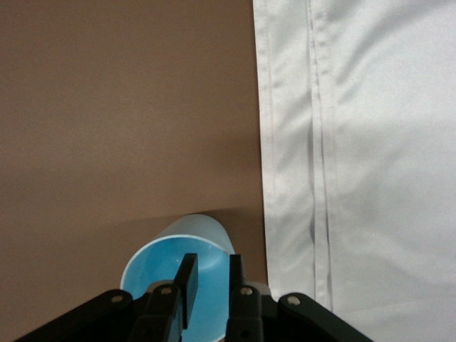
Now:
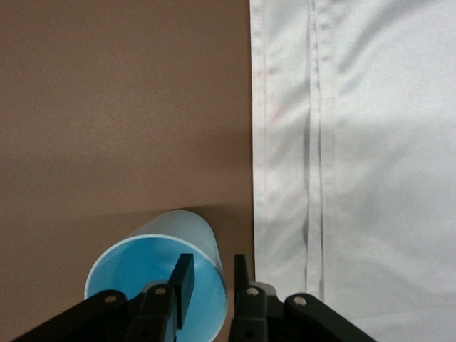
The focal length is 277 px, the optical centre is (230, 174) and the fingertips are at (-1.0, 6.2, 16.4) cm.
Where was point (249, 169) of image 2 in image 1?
[258, 174]
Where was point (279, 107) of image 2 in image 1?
[284, 117]
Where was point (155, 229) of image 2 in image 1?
[174, 232]
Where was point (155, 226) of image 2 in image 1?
[174, 229]
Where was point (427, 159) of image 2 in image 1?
[421, 159]
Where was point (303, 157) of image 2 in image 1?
[308, 161]
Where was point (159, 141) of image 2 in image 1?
[176, 151]
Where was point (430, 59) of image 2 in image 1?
[419, 69]
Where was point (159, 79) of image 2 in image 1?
[175, 96]
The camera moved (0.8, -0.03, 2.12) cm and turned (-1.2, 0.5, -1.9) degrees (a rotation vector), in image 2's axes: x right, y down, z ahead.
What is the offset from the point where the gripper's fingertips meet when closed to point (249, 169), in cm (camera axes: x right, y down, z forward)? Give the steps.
In image 1: (258, 174)
Lens distortion: small
With the camera's turn undone = (258, 174) rotated by (1.2, -0.5, 1.9) degrees = (256, 169)
Parallax in x = 256 - 249 = 7 px, too small to triangulate
Depth ≈ 22.0 cm
Right of the camera = (x - centre x) * depth / focal length = (249 - 230) * 22.0 / 277 = 1.5 cm
Down from the camera = (y - centre y) * depth / focal length = (169 - 174) * 22.0 / 277 = -0.4 cm
From the fingertips = (right, down, depth) - fingertips = (1.5, -0.4, 22.0) - (-1.0, 6.2, 16.4) = (2.5, -6.6, 5.6) cm
Would the fingertips close on that exact spot? no
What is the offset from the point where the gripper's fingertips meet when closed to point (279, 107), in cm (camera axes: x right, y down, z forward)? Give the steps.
In image 1: (284, 117)
Lens distortion: small
With the camera's turn undone = (284, 117) rotated by (1.2, -0.5, 1.9) degrees = (284, 113)
Parallax in y = 113 - 107 = 6 px, too small to triangulate
Depth ≈ 21.3 cm
Right of the camera = (x - centre x) * depth / focal length = (279 - 230) * 21.3 / 277 = 3.8 cm
Down from the camera = (y - centre y) * depth / focal length = (107 - 174) * 21.3 / 277 = -5.2 cm
From the fingertips = (right, down, depth) - fingertips = (3.8, -5.2, 21.3) - (-1.0, 6.2, 16.4) = (4.8, -11.4, 4.9) cm
Would the fingertips close on that exact spot? no
